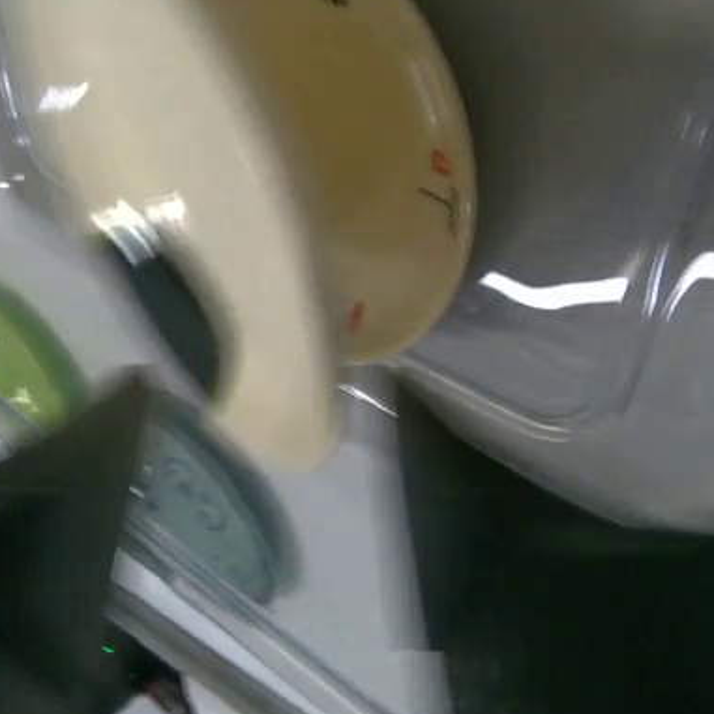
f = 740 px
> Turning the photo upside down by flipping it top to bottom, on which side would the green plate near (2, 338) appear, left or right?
left
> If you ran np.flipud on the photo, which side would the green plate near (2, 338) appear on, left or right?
left
